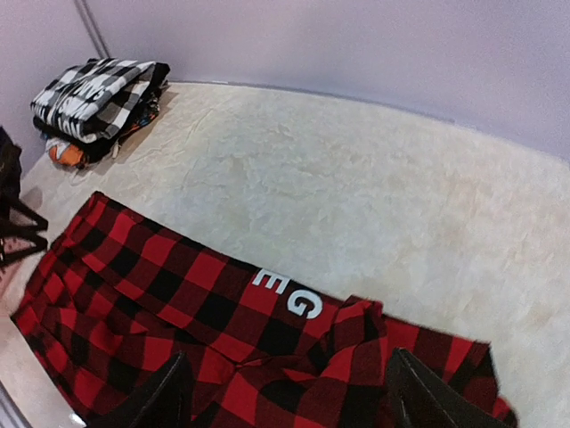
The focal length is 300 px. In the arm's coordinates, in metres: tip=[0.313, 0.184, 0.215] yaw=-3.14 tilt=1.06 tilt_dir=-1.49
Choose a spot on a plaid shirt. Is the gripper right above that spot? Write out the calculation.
Plaid shirt: at (178, 294)
Spot straight below the gripper: (315, 387)
Offset right in the image ≈ -0.157 m
Offset up in the image ≈ 0.105 m
Image right, in the arm's axes = (cos(yaw), sin(yaw)) = (cos(-3.14), sin(-3.14)) = (-1.000, -0.002)
Image up, in the arm's axes = (-sin(yaw), cos(yaw)) = (0.002, -1.000)
Move = offset right × image right + offset up × image up = -0.157 × (-1.000, -0.002) + 0.105 × (0.002, -1.000) = (0.157, -0.105) m
Target = tip + move = (0.313, 0.184) + (0.157, -0.105) = (0.470, 0.079) m
Length of the move = √(0.157² + (-0.105)²) = 0.189 m
Lined up (within 0.02 m)? 0.189 ≥ 0.02, so no
